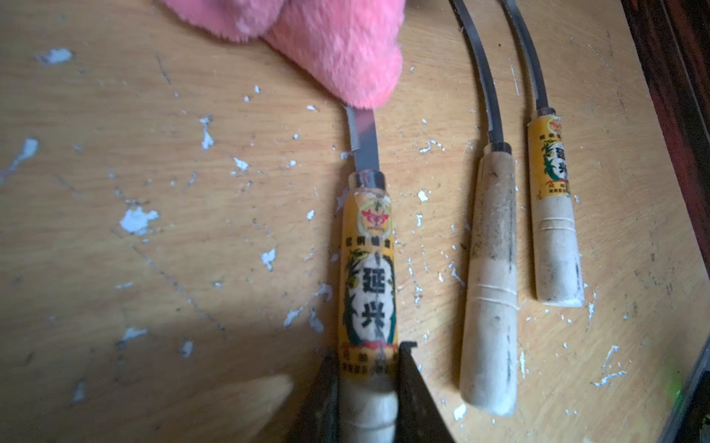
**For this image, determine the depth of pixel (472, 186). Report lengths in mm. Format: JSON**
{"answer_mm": 156}

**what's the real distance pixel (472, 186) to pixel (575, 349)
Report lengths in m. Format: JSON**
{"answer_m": 0.138}

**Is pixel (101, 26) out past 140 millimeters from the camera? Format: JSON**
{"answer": false}

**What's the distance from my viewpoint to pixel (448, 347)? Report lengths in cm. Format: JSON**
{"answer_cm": 12.6}

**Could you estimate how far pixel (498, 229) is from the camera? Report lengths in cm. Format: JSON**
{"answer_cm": 13.0}

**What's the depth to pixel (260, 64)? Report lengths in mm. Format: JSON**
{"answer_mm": 105}

